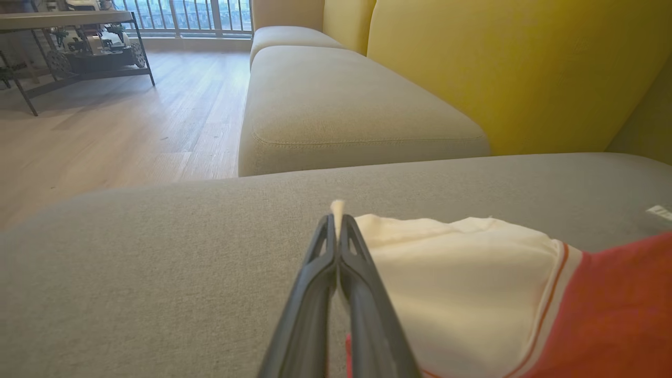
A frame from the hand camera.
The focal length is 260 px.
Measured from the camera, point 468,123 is 61.4 cm away.
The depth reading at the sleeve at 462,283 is 12.1 cm.
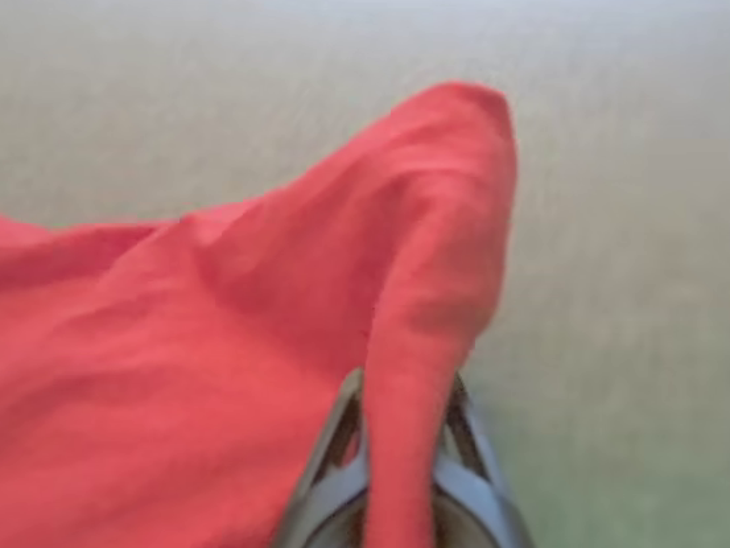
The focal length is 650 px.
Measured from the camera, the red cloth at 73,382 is 13.4 cm away.
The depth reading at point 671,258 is 17.1 cm.
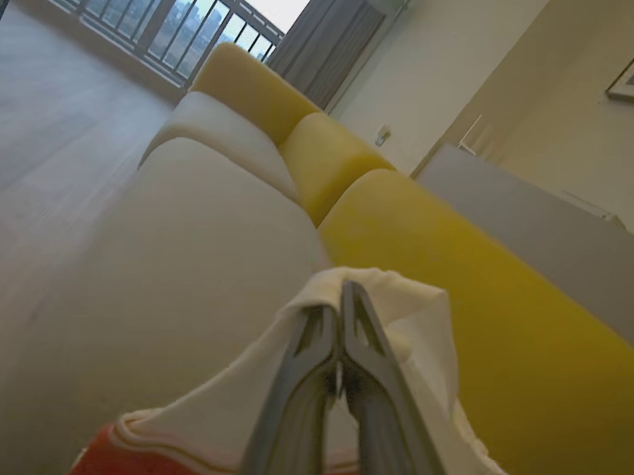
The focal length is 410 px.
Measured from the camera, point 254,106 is 253.7 cm away.
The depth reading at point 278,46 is 326.6 cm.
